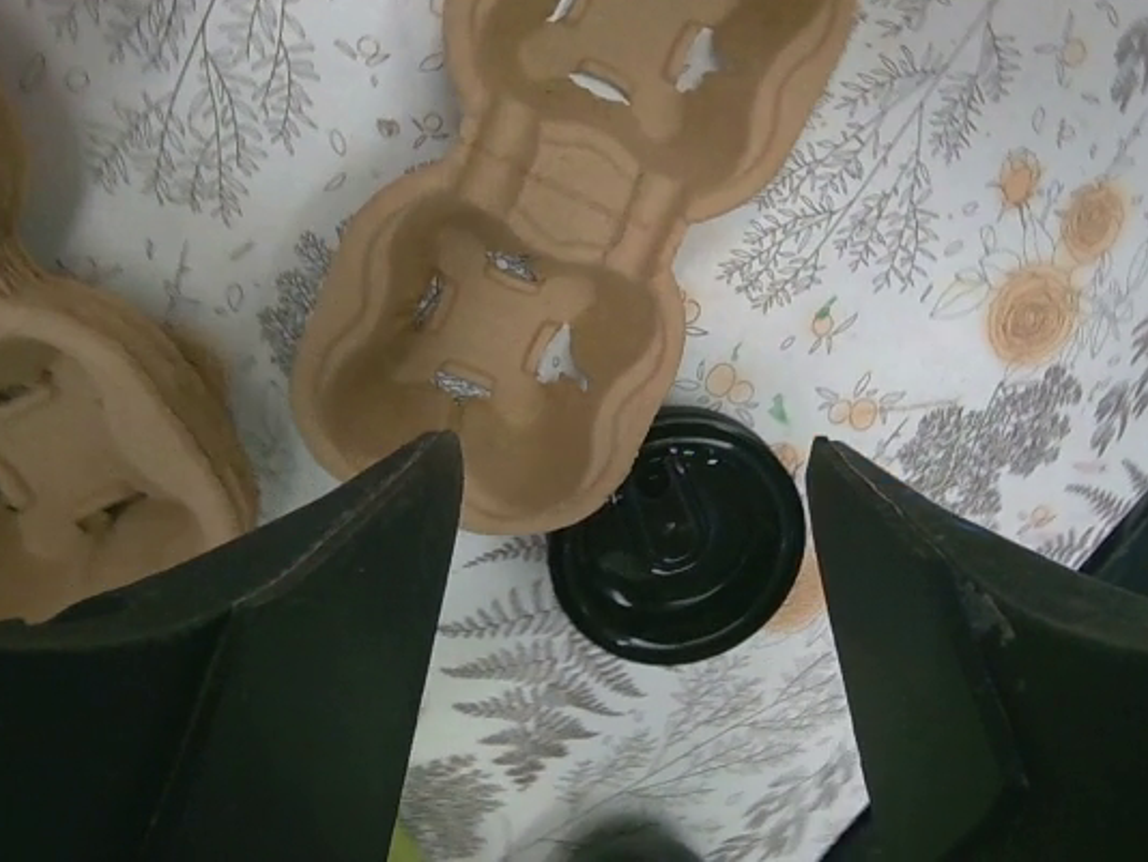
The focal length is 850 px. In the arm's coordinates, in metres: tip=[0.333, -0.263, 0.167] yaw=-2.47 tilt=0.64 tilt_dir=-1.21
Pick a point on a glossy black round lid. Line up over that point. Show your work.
Glossy black round lid: at (684, 566)
Where the gripper would land: (543, 295)
Offset right in the image: about 0.047 m
Offset up in the image: about -0.097 m
Image right, in the arm's axes = (cos(yaw), sin(yaw)) = (cos(-2.47), sin(-2.47)) = (-0.783, -0.622)
Image up, in the arm's axes = (-sin(yaw), cos(yaw)) = (0.622, -0.783)
Move = offset right * image right + offset up * image up = 0.047 * (-0.783, -0.622) + (-0.097) * (0.622, -0.783) = (-0.097, 0.047) m
Goal = tip + move = (0.333, -0.263) + (-0.097, 0.047) = (0.236, -0.216) m
Length of the move = sqrt((-0.097)^2 + 0.047^2) = 0.108 m
Lined up before moving (within 0.02 m)? 0.108 >= 0.02, so no
